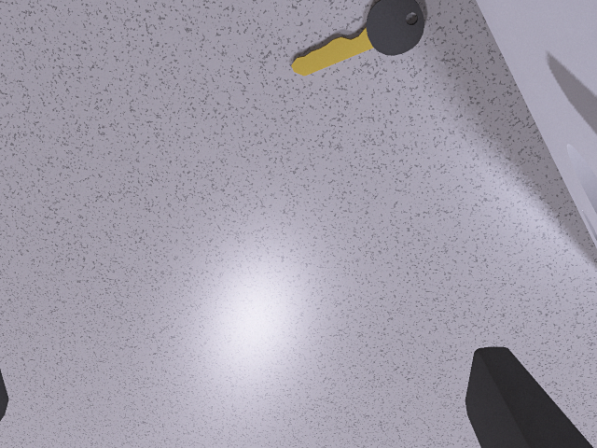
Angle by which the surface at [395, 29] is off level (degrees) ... 0
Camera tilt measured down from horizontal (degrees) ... 57
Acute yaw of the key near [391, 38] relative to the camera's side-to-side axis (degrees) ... 33
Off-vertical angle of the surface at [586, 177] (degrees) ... 88
